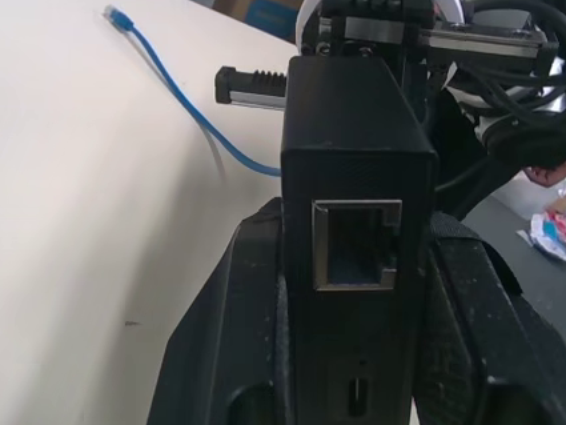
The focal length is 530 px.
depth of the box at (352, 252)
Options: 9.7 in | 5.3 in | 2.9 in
2.9 in
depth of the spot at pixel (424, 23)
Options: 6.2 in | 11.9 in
6.2 in
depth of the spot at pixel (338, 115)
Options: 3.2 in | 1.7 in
3.2 in
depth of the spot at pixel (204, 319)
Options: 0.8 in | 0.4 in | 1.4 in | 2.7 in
2.7 in
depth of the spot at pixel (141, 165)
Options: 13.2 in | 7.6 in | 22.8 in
13.2 in
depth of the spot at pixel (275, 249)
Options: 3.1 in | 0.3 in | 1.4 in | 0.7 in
3.1 in
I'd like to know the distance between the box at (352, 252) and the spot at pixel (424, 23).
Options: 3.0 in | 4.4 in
4.4 in
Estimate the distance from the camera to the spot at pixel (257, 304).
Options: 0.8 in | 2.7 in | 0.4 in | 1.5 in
2.7 in
